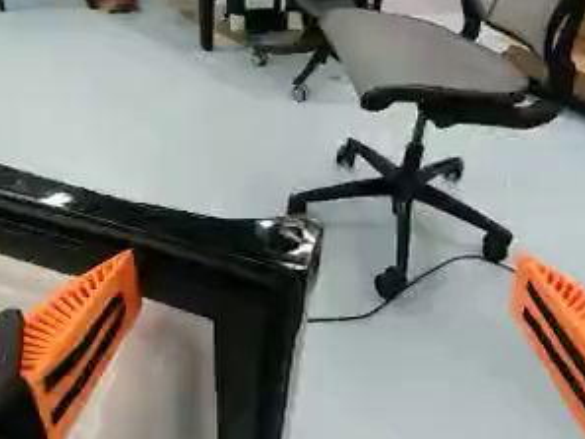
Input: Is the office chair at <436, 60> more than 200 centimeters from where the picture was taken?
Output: No
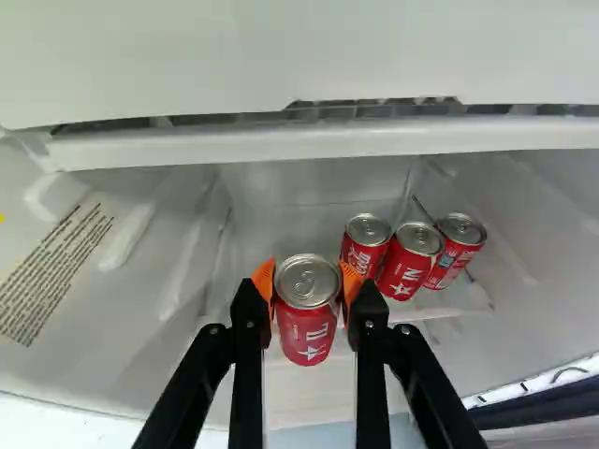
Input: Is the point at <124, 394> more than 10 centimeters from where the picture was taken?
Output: Yes
